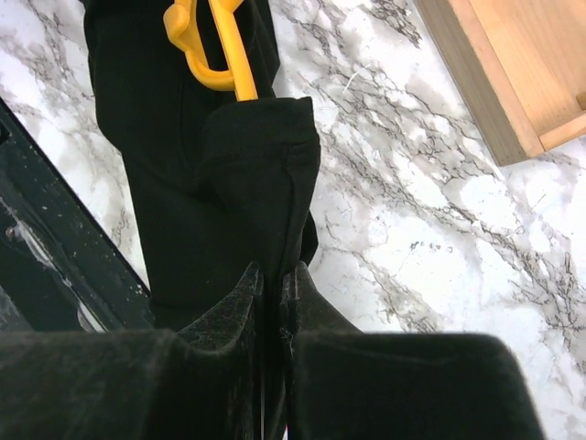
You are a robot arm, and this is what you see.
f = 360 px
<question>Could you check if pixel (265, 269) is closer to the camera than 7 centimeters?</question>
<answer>No</answer>
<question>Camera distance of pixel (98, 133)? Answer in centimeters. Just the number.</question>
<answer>38.4</answer>
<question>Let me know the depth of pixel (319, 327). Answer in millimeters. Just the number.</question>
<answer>80</answer>
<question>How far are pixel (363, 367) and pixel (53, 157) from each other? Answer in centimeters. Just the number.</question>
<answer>45.2</answer>
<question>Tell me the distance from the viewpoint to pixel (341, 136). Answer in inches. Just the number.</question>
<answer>14.5</answer>
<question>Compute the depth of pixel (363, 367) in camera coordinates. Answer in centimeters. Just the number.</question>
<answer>3.3</answer>
